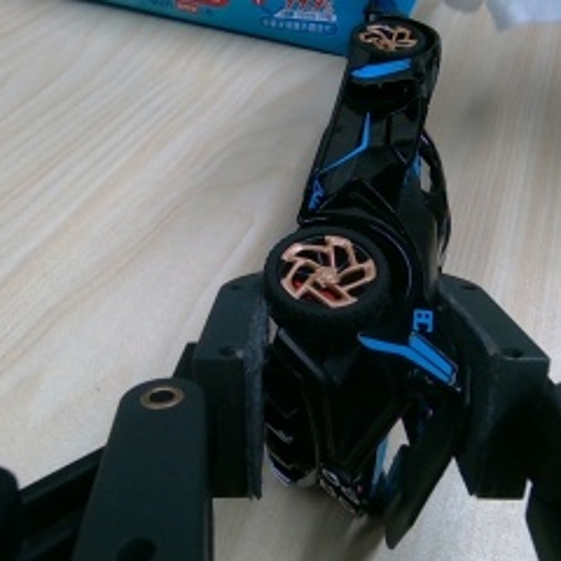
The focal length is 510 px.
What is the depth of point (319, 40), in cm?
26.4
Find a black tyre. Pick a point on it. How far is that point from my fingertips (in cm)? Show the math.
Where the fingertips would meet: at (344, 314), depth ≈ 11.4 cm
Black tyre: at (328, 274), depth ≈ 7.9 cm
Ahead = object depth − fingertip depth = 7.9 − 11.4 = -3.5 cm
Right of the fingertips ≈ -0.5 cm
Down from the fingertips ≈ -0.8 cm
Total distance = √(ahead² + right² + down²) = √((-3.5)² + (-0.5)² + (-0.8)²) = 3.6 cm
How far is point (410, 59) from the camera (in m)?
0.12
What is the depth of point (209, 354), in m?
0.07
